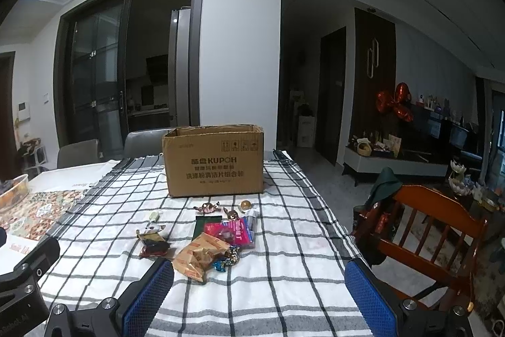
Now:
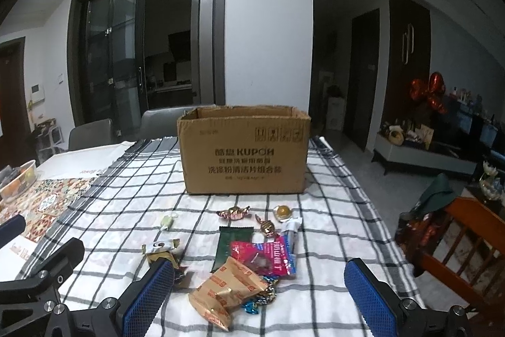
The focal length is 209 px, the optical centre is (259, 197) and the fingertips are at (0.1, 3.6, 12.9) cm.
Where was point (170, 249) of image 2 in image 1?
[158, 231]
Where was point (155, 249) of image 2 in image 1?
[147, 231]
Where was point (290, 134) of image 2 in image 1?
[248, 145]
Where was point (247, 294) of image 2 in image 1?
[216, 252]
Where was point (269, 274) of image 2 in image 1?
[233, 243]
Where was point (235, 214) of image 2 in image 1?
[208, 208]
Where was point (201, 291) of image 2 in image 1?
[181, 253]
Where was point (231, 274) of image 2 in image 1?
[204, 240]
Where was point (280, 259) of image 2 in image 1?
[240, 231]
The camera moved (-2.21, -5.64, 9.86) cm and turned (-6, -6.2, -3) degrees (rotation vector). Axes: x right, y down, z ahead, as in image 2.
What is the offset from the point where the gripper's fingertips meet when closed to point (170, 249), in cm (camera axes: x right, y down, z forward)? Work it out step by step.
In image 1: (158, 231)
Lens distortion: large, but it mostly cancels out here
Without the rotation = (158, 231) rotated by (6, 6.2, 3) degrees = (184, 203)
Disparity in y = 203 - 249 = -46 px
Pixels from centre = 203 - 197 = 6 px
Depth = (focal length · move down - pixels from centre · move ahead) / disparity = (209 · (-5.64) - 6 · 9.86) / (-46) = (-1178.76 - 59.16) / (-46) = -1237.92 / (-46) = 26.9 cm
Right of the camera ≈ -12.6 cm
Down from the camera ≈ 7.4 cm
From the fingertips = (right, down, depth) - fingertips = (-12.6, 7.4, 26.9) - (0.1, 3.6, 12.9) = (-12.7, 3.8, 14.0) cm
Between the fingers? no
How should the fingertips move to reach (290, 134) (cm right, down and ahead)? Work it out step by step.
In image 1: (248, 145)
Lens distortion: too large to triangulate
Depth ≈ 34.6 cm
Right of the camera ≈ 5.4 cm
Down from the camera ≈ -10.8 cm
From the fingertips = (right, down, depth) - fingertips = (5.4, -10.8, 34.6) - (0.1, 3.6, 12.9) = (5.3, -14.4, 21.7) cm
Between the fingers? no
